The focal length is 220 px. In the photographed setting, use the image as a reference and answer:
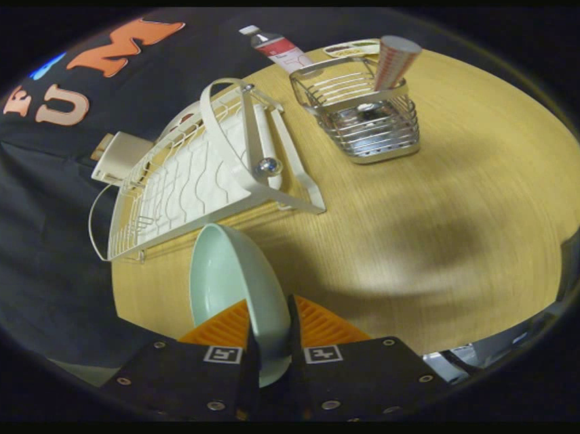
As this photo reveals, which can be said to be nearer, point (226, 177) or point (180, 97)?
point (226, 177)

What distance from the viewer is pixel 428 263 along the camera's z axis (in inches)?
6.69

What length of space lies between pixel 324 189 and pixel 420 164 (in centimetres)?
11.0

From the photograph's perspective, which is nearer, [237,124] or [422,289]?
[422,289]

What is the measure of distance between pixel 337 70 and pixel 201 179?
0.305 metres

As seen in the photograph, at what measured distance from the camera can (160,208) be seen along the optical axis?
410 mm

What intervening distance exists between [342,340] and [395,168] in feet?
0.624

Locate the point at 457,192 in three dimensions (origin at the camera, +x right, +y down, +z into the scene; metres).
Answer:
(0.161, -0.028, 0.167)

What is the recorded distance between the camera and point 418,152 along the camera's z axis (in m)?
0.194

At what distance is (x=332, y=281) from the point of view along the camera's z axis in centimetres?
21.4

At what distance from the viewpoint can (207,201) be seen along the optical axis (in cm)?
33.1

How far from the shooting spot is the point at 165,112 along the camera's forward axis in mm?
582

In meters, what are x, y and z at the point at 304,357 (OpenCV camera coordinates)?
(0.007, 0.061, 0.069)

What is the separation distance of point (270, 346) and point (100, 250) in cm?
115.6

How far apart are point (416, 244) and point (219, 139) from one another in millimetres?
193

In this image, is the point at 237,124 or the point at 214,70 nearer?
the point at 237,124

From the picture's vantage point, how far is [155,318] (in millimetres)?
350

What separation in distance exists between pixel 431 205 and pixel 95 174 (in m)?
0.768

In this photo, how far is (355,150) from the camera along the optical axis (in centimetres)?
20.0

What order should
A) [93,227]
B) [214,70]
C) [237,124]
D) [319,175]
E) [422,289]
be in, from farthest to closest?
[93,227]
[214,70]
[237,124]
[319,175]
[422,289]

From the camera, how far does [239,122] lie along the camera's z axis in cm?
33.7

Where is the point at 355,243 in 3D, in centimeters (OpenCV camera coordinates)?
(6.5, 2.9, 21.3)

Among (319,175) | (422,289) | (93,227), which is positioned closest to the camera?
(422,289)
